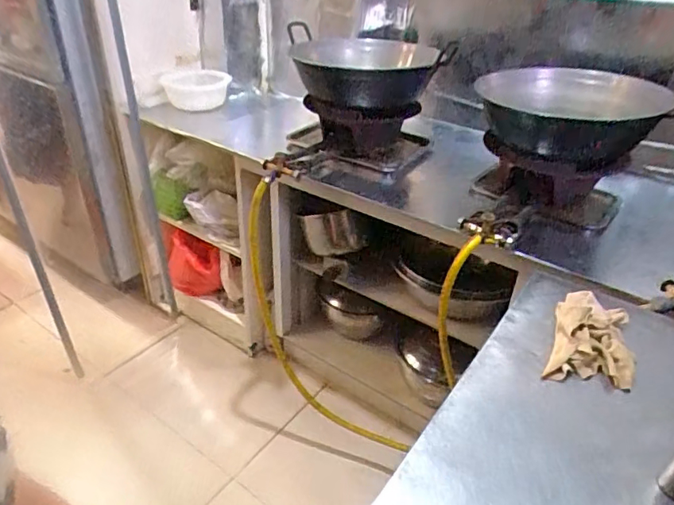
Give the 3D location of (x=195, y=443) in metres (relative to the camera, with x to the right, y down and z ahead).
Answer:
(-0.421, 0.567, 1.526)

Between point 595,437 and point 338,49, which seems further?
point 338,49

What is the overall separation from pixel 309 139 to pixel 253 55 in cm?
44.3

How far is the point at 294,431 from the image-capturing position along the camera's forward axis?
1534 mm

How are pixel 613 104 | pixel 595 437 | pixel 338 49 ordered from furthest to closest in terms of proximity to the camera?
pixel 338 49 → pixel 613 104 → pixel 595 437

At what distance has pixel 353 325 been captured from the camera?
5.368ft

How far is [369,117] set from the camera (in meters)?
1.243

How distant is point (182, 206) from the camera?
158.1 centimetres

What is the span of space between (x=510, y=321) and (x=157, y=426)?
1.165m

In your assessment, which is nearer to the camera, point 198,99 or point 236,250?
point 198,99

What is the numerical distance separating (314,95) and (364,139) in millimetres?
181

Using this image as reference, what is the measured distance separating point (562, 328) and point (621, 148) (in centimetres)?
48.1

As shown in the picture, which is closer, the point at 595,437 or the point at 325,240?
the point at 595,437

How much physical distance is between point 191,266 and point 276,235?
382mm

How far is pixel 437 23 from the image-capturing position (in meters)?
1.350

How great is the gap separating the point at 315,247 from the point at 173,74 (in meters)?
0.630

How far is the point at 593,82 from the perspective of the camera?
4.068ft

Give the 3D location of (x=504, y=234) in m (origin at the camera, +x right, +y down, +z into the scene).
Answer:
(0.325, -0.035, 1.000)

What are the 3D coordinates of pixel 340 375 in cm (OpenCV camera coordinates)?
(1.1, 39.3, 164.6)

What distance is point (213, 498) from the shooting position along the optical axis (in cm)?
141.8

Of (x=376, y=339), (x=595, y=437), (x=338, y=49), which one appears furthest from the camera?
(x=376, y=339)

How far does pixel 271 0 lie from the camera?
1.459 meters

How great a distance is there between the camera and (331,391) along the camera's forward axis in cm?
166.2
